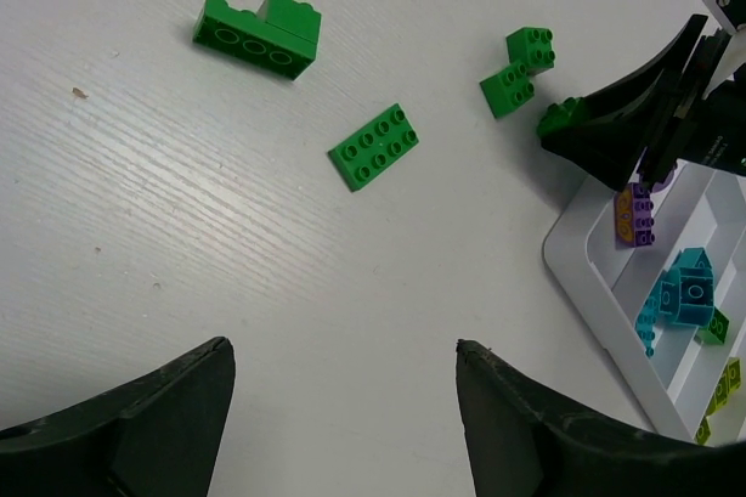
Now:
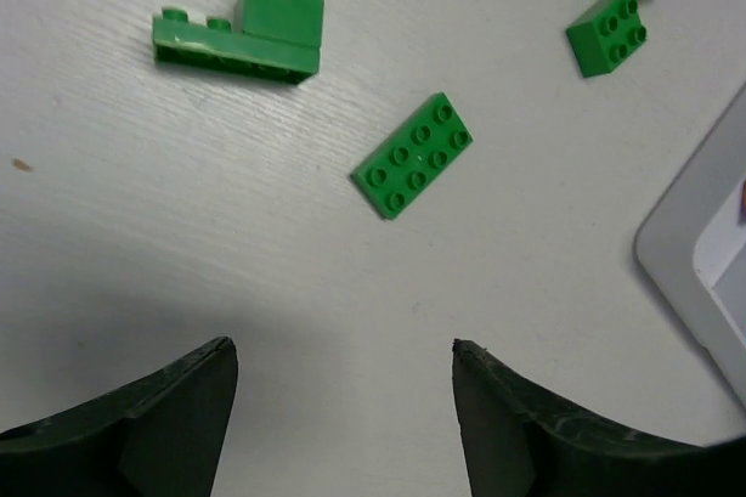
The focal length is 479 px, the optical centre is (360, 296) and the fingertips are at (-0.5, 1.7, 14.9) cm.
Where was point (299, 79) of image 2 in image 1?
[297, 72]
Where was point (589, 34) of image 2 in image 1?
[496, 84]
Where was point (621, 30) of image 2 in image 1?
[517, 84]
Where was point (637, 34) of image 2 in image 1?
[527, 88]
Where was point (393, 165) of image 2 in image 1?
[361, 147]
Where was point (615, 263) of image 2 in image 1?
[529, 263]
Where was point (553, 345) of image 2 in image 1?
[487, 327]
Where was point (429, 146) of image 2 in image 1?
[388, 138]
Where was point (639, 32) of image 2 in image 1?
[529, 86]
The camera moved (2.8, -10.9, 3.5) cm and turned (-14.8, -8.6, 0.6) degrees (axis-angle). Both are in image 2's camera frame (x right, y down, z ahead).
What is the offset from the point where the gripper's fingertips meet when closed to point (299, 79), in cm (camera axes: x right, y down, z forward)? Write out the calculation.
In image 1: (297, 72)
Lens distortion: small
Corrected for the turn = (297, 72) rotated by (14.8, 8.6, -0.6) degrees = (361, -100)
Parallax in y = -100 - 79 = -179 px
Pixels from centre = -100 - 296 = -396 px
Depth = (focal length × move down - pixels from centre × move ahead) / parallax = (479 × (-10.9) - (-396) × 3.5) / (-179) = (-5221.1 - (-1386)) / (-179) = -3835.1 / (-179) = 21.4 cm
Right of the camera = (x - centre x) × depth / focal length = (299 - 360) × 21.4 / 479 = -2.7 cm
Down from the camera = (y - centre y) × depth / focal length = (79 - 296) × 21.4 / 479 = -9.7 cm
Offset = (right, down, depth) - fingertips = (-2.7, -9.7, 21.4) - (-0.5, 1.7, 14.9) = (-2.2, -11.4, 6.5) cm
Between the fingers? no
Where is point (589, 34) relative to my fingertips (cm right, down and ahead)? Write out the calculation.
In image 1: (496, 84)
Lens distortion: small
Corrected for the turn = (496, 84) rotated by (14.8, 8.6, -0.6) degrees = (608, -111)
Parallax in y = -111 - 34 = -145 px
Pixels from centre = -111 - 296 = -407 px
Depth = (focal length × move down - pixels from centre × move ahead) / parallax = (479 × (-10.9) - (-407) × 3.5) / (-145) = (-5221.1 - (-1424.5)) / (-145) = -3796.6 / (-145) = 26.2 cm
Right of the camera ≈ 12.8 cm
Down from the camera ≈ -14.5 cm
Offset = (right, down, depth) - fingertips = (12.8, -14.5, 26.2) - (-0.5, 1.7, 14.9) = (13.3, -16.2, 11.3) cm
Between the fingers? no
